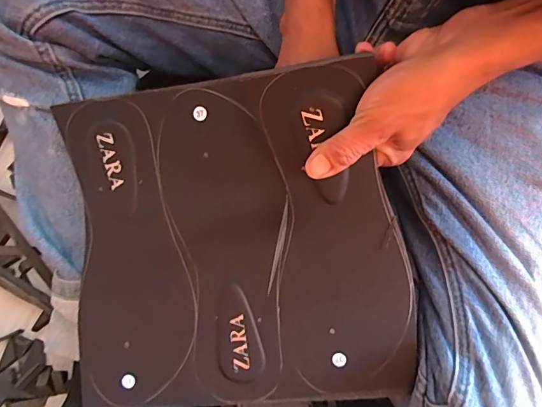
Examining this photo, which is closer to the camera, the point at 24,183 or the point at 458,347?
the point at 458,347

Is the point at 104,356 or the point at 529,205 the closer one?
the point at 529,205

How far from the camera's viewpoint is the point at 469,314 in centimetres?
29.1

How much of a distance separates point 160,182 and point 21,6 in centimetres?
17.0

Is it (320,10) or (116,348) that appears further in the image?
(116,348)

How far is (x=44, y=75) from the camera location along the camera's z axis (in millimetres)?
359

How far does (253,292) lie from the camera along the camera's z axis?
1.080 feet

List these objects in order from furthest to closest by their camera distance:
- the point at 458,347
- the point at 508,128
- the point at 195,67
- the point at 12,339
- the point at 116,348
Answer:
1. the point at 12,339
2. the point at 195,67
3. the point at 116,348
4. the point at 508,128
5. the point at 458,347

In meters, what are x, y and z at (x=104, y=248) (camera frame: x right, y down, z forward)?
(-0.134, 0.036, 0.353)

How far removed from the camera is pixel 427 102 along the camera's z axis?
0.24 meters

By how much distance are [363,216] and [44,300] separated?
13.65 inches

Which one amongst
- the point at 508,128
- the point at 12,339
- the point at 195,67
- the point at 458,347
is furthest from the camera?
the point at 12,339

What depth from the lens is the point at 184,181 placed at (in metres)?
0.33

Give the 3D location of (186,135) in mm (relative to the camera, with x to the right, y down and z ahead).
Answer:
(-64, -53, 324)

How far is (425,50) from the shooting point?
0.25 metres

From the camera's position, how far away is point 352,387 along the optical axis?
1.054 feet

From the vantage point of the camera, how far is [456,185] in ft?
1.04

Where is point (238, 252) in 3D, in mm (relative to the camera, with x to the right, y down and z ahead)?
(-24, 38, 329)

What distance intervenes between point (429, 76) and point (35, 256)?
44.1cm

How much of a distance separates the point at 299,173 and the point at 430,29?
5.11 inches

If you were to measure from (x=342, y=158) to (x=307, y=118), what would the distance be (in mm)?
36

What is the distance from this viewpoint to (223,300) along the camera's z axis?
0.34 metres

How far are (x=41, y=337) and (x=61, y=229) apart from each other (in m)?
0.15
